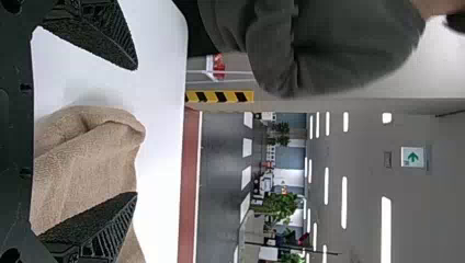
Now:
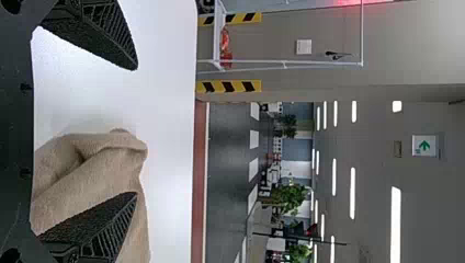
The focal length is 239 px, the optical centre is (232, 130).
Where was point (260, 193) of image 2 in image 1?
[253, 201]
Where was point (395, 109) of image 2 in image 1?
[385, 120]
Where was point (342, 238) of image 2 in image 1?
[334, 247]
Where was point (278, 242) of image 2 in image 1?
[270, 251]
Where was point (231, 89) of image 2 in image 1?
[224, 99]
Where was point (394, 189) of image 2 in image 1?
[384, 198]
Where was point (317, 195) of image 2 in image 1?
[309, 204]
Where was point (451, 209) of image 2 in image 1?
[439, 220]
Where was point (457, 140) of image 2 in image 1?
[444, 152]
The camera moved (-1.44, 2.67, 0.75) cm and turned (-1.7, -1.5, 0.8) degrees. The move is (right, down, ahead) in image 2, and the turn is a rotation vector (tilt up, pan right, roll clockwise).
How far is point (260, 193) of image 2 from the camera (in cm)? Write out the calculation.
Match in image 1: (253, 201)
Lens distortion: small
Without the rotation = (253, 201) rotated by (1.7, 1.5, -0.8) degrees = (260, 193)
Disparity in x = 260 - 260 = 0 px, too small to triangulate
Depth by eye ~ 934.4 cm
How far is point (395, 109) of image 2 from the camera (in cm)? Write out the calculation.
Match in image 1: (385, 120)
Lens distortion: small
Without the rotation = (385, 120) rotated by (1.7, 1.5, -0.8) degrees = (394, 110)
Disparity in x = 394 - 395 = -1 px, too small to triangulate
Depth by eye ~ 367.6 cm
